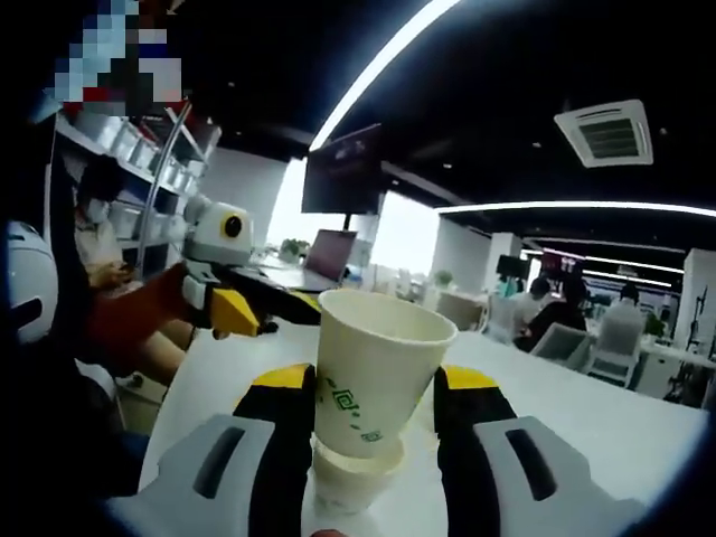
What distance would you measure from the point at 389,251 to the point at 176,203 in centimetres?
467.2

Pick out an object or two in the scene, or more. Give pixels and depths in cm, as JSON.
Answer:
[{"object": "printed paper cup", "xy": [369, 375], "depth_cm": 8.7}]

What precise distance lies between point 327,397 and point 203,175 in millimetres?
3985

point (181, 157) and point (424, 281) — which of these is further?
point (424, 281)

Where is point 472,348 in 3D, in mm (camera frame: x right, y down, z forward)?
(407, 356, 851)

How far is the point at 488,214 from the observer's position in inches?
225.07

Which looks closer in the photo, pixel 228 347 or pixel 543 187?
pixel 228 347

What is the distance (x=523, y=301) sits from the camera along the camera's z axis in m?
2.00

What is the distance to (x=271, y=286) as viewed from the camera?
225 millimetres

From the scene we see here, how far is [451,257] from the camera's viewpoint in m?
6.48

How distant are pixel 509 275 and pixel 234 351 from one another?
14.636ft

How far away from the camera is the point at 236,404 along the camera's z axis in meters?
0.27

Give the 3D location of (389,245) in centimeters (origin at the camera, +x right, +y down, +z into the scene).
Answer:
(43.6, -36.5, 576.6)

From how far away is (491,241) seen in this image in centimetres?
697.9

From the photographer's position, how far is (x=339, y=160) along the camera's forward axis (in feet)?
3.17

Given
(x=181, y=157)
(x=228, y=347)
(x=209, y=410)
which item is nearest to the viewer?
(x=209, y=410)

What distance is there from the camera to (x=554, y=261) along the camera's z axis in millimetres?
2364

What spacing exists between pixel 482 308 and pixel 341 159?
407.0 centimetres
